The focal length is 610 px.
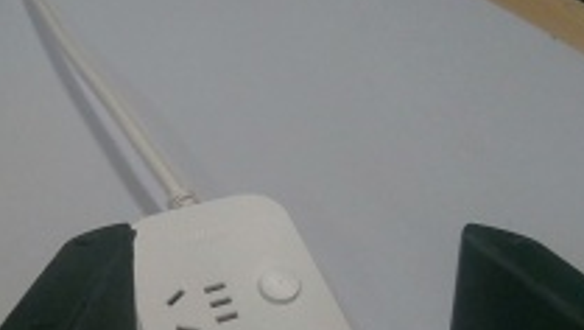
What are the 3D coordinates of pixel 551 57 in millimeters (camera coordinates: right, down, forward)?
(160, -65, 404)

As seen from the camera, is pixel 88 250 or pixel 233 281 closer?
pixel 88 250

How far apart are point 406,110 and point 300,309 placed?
0.170m

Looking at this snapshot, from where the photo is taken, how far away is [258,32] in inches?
15.04

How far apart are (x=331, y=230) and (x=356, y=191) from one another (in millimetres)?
29

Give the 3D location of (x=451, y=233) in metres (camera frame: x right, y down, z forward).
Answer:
(0.072, 0.032, 0.286)

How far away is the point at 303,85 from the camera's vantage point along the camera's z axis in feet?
1.149

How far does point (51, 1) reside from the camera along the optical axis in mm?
378

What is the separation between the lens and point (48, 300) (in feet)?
0.243

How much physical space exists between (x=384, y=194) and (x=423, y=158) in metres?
0.036

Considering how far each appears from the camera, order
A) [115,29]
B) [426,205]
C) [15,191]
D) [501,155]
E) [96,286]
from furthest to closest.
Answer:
[115,29]
[501,155]
[426,205]
[15,191]
[96,286]

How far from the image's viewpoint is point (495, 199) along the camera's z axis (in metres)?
0.306

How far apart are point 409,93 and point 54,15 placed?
0.211m

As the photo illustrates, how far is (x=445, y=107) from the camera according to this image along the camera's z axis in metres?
0.354

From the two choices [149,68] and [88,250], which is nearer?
[88,250]

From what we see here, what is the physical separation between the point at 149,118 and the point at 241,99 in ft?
0.170

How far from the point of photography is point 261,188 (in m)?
0.289

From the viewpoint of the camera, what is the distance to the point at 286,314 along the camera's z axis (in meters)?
0.205

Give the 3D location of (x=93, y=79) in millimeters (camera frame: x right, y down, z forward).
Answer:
(-101, -43, 307)

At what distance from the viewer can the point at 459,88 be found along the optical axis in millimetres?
368

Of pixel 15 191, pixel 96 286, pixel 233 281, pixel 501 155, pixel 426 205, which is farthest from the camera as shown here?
pixel 501 155

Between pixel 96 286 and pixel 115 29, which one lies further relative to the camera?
pixel 115 29

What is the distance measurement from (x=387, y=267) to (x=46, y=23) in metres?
0.243
